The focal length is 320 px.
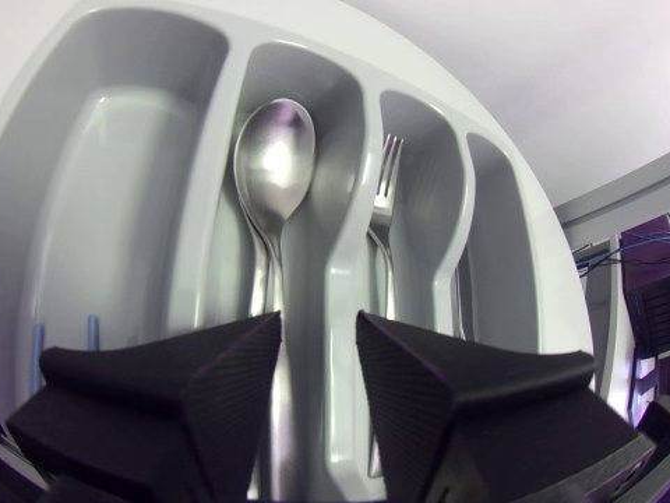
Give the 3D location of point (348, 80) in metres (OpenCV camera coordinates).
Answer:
(0.007, -0.082, 0.137)

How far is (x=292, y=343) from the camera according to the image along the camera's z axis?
140mm

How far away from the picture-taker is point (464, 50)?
35.4 centimetres

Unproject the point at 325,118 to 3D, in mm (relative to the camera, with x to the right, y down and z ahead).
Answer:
(-4, -69, 153)

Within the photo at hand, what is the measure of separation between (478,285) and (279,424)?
156mm

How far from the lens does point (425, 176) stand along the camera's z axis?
0.183m

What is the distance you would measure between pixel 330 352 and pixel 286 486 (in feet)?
0.232

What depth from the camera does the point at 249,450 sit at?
7.1 cm

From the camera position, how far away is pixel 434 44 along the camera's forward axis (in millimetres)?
346

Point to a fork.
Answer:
[385, 176]

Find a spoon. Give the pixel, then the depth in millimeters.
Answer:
[277,147], 143 millimeters

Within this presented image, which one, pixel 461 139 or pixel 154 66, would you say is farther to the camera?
pixel 461 139

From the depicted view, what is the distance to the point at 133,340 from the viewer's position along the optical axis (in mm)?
108

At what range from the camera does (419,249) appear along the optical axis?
0.178 metres

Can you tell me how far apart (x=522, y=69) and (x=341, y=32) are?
32.7 centimetres

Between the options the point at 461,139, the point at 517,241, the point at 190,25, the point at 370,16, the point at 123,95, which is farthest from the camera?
the point at 370,16

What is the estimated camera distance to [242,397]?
0.217 ft

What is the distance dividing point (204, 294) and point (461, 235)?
133mm

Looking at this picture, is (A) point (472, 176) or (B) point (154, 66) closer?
(B) point (154, 66)
